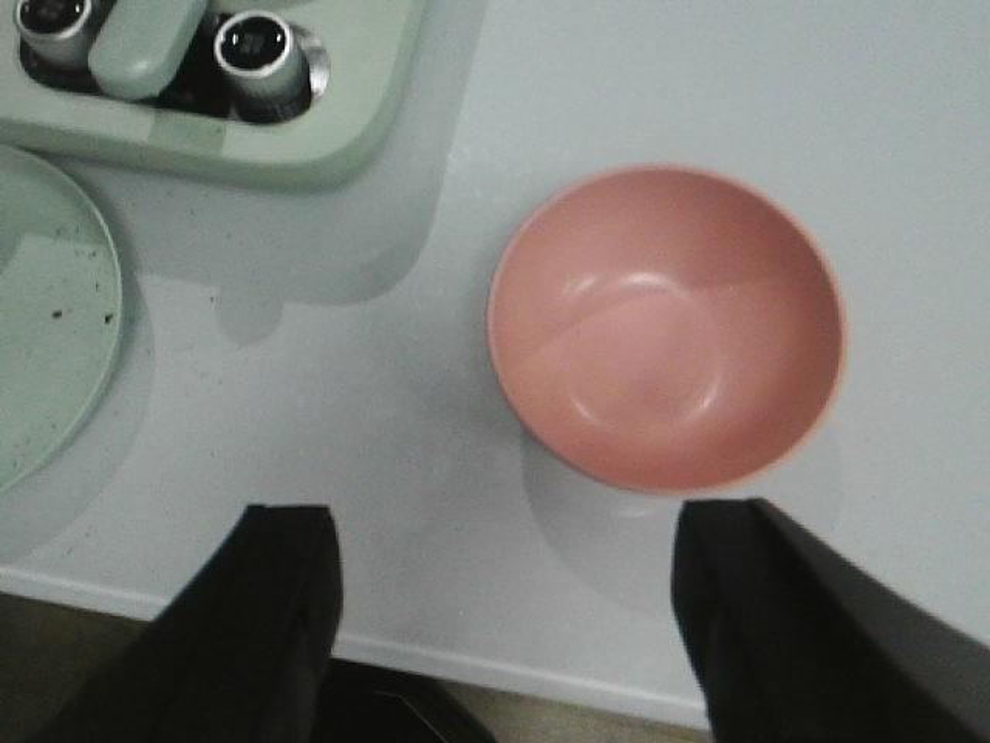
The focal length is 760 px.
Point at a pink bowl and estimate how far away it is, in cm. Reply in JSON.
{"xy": [669, 339], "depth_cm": 33.6}
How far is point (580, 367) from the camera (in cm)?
33.6
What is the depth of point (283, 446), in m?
0.340
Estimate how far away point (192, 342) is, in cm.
35.4
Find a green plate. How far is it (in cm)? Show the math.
Pixel: (59, 270)
Opposite edges: (61, 172), (61, 446)
Size in the image = 446 − 172 = 274 px
True size ≈ 12.7 cm
Distance from the camera = focal length × true size ÷ size in the image = 760 × 12.7 ÷ 274 = 35.2 cm
